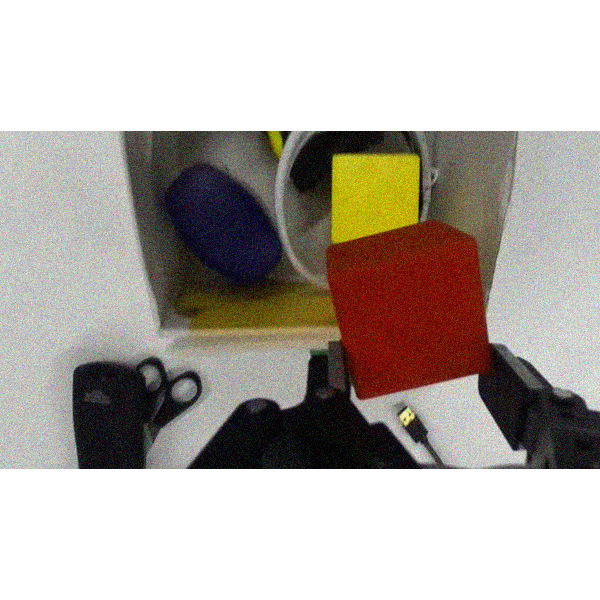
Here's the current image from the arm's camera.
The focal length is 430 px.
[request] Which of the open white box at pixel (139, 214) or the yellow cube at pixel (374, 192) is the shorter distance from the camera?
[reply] The open white box.
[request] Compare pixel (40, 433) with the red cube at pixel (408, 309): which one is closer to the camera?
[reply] The red cube at pixel (408, 309).
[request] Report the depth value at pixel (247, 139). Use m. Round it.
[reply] About 0.29m.
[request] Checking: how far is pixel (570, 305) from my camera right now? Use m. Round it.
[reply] About 0.34m.
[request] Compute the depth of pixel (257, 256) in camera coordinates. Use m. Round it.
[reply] About 0.25m.
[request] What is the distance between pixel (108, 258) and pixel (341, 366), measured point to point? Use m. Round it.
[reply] About 0.23m.
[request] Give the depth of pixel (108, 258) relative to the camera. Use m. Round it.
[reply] About 0.31m.
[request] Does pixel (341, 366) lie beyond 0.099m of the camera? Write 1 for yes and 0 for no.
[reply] 1
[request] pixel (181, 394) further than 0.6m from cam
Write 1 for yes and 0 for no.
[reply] 0
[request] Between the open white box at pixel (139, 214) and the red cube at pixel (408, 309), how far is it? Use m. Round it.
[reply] About 0.14m.
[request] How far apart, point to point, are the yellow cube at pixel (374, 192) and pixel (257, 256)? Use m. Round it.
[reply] About 0.08m.
